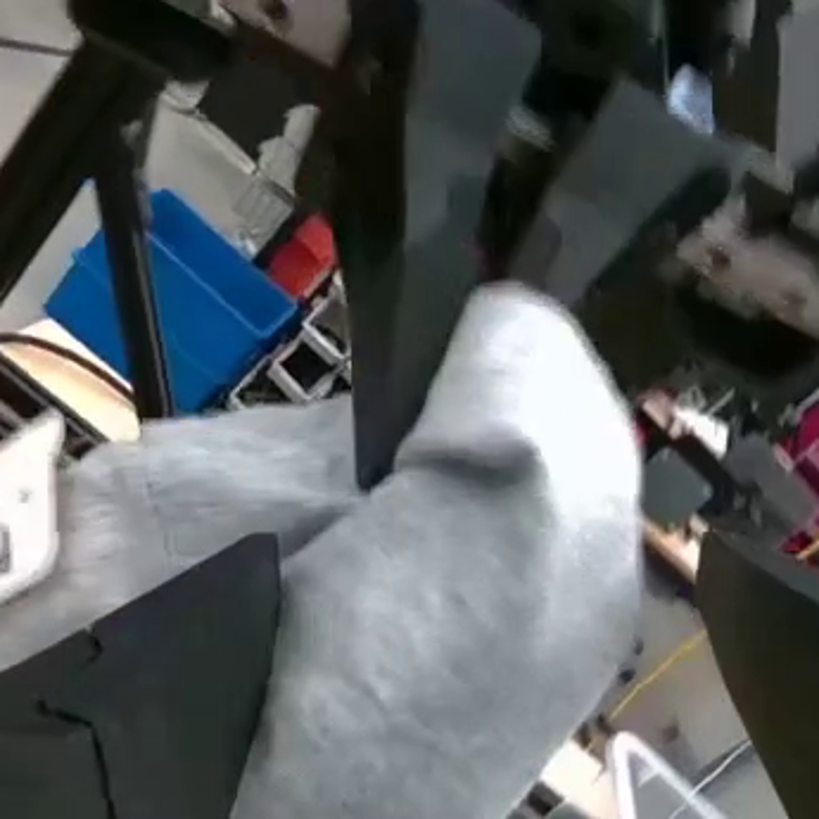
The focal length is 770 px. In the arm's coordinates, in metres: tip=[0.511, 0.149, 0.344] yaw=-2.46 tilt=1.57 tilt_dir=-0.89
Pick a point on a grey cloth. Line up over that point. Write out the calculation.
Grey cloth: at (456, 521)
Spot straight below the gripper: (486, 562)
Offset right in the picture: about -0.009 m
Offset up in the picture: about -0.003 m
Picture right, in the arm's axes = (cos(yaw), sin(yaw)) = (cos(-2.46), sin(-2.46)) = (-0.777, -0.630)
Picture up, in the arm's axes = (-sin(yaw), cos(yaw)) = (0.630, -0.777)
Move = offset right * picture right + offset up * picture up = -0.009 * (-0.777, -0.630) + (-0.003) * (0.630, -0.777) = (0.005, 0.008) m
New position = tip + move = (0.511, 0.149) + (0.005, 0.008) = (0.516, 0.157) m
Distance to move = sqrt(0.005^2 + 0.008^2) = 0.009 m
Lined up before the move (within 0.02 m)? 0.009 < 0.02, so yes
